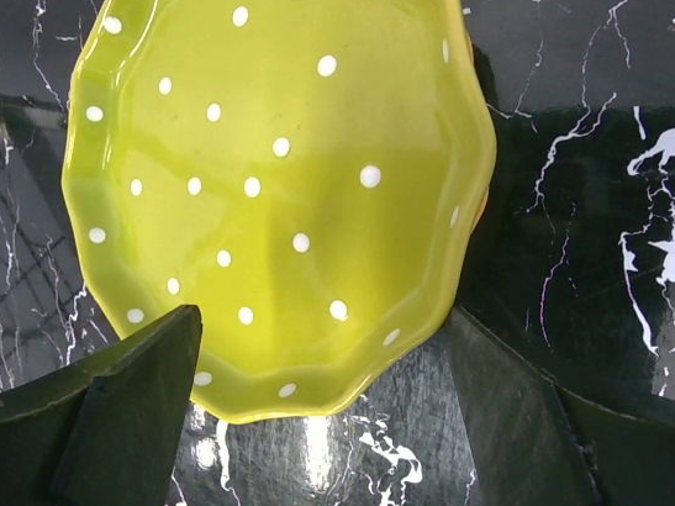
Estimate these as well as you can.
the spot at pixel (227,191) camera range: 7.7 in
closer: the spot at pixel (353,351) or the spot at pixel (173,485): The spot at pixel (353,351)
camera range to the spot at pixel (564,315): 7.1 in
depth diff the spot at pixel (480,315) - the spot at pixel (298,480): -4.1 in
